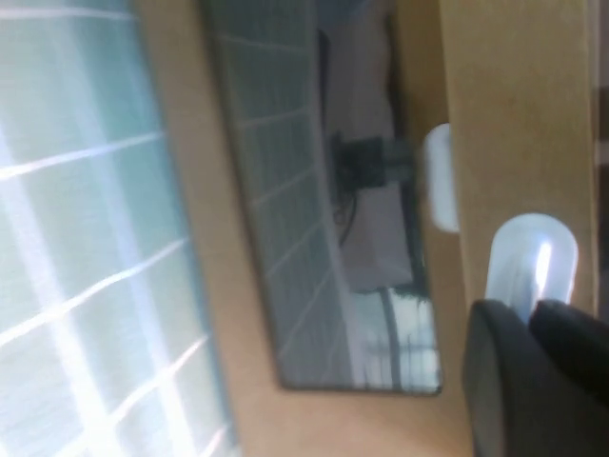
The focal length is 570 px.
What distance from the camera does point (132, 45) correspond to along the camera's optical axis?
0.795 ft

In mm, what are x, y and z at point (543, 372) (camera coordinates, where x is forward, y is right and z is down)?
(82, 35, 20)

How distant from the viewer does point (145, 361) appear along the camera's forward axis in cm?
23.5

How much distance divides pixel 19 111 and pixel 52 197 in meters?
0.030

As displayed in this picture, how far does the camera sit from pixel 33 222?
0.634ft

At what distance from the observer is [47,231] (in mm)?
198

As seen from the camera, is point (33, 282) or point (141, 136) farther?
point (141, 136)

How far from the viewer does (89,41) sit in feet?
0.727

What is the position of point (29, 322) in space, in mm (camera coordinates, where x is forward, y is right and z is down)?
(190, -87, 29)

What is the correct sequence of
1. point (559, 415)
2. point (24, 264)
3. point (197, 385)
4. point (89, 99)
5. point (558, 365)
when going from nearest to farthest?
point (559, 415)
point (558, 365)
point (24, 264)
point (89, 99)
point (197, 385)

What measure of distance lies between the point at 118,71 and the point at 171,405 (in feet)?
0.462

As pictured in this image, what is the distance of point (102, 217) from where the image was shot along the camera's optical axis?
220 mm

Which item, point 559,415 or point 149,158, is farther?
point 149,158

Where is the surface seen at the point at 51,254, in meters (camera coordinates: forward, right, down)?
(0.199, -0.084, 0.007)

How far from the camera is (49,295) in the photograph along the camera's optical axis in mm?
197

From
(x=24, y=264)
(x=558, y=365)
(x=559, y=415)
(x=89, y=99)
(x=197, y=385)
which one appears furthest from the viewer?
(x=197, y=385)

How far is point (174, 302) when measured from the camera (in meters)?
0.254

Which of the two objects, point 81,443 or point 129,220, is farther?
point 129,220

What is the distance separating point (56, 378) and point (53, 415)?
0.012 metres

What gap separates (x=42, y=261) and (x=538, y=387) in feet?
0.549

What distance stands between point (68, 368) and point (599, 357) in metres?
0.172

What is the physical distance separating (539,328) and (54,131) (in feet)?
0.563

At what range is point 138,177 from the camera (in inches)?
9.41
